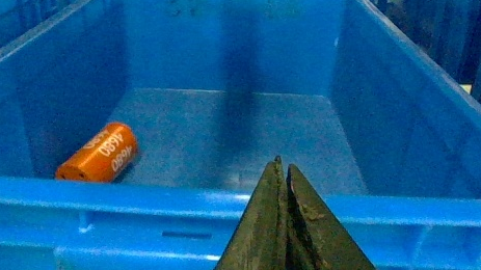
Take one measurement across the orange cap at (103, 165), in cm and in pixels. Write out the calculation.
Physical size ~ 4.5 cm
Opposite edges: (85, 144), (114, 178)
Apparent size = sqrt((114 - 85)**2 + (178 - 144)**2) = 45 px
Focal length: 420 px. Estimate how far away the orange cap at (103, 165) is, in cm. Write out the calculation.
Distance from the camera = focal length * physical size / apparent size = 420 * 4.5 / 45 = 42.0 cm
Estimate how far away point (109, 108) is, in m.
0.530
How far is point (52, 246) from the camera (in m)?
0.176
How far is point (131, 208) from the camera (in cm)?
16.0
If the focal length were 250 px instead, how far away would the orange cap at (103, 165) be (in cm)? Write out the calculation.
Distance from the camera = focal length * physical size / apparent size = 250 * 4.5 / 45 = 25.0 cm
